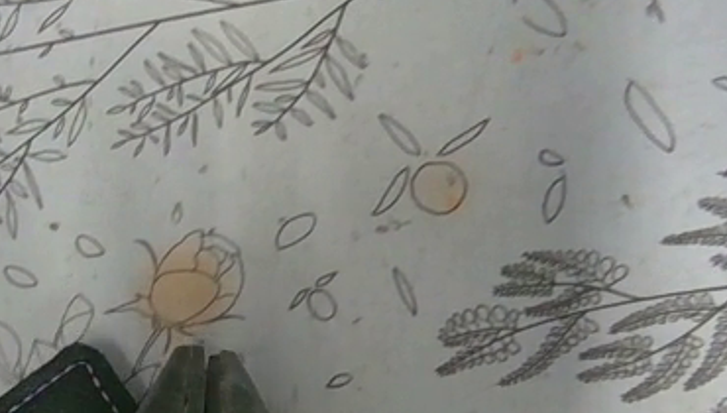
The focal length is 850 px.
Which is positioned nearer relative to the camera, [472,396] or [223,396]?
[223,396]

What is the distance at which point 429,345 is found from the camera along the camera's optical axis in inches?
5.76

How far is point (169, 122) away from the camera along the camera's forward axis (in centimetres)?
15.6

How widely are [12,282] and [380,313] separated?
0.231 feet

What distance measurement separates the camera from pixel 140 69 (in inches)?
6.21

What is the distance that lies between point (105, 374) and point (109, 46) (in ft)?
0.204

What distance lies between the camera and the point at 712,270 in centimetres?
14.4

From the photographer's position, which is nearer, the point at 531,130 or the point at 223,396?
the point at 223,396

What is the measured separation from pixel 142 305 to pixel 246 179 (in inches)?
1.18

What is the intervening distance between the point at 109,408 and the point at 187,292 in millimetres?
25

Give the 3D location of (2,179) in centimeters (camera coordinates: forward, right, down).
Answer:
(15.8, -7.0, -0.5)

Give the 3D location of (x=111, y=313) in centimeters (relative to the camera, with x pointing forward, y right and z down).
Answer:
(15.2, -4.7, 2.0)

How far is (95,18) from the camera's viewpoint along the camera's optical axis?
0.160m

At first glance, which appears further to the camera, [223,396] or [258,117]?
[258,117]

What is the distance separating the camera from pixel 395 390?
14.6 centimetres

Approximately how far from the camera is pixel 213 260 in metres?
0.152

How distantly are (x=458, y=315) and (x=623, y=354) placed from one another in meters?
0.026

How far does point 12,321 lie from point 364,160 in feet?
0.240

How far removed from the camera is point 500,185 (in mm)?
149

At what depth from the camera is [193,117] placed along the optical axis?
15.6cm

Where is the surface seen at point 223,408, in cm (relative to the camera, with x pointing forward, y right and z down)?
(11.0, -1.9, 2.7)
